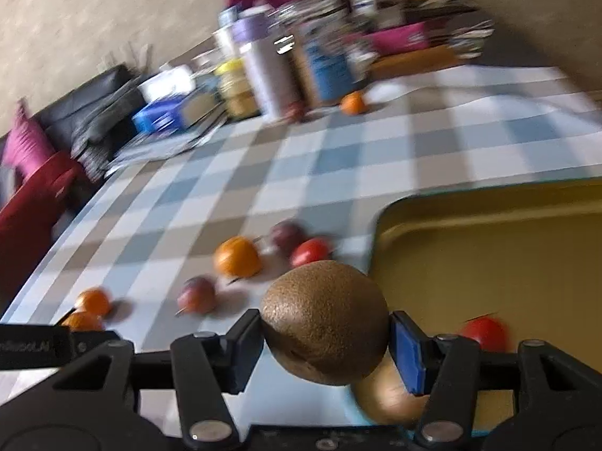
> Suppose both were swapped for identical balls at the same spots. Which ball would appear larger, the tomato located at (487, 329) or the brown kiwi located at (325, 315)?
the brown kiwi
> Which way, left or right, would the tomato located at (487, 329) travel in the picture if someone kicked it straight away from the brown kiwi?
right
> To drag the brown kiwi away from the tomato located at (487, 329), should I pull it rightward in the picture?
no
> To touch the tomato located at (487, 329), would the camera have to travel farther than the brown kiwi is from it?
yes
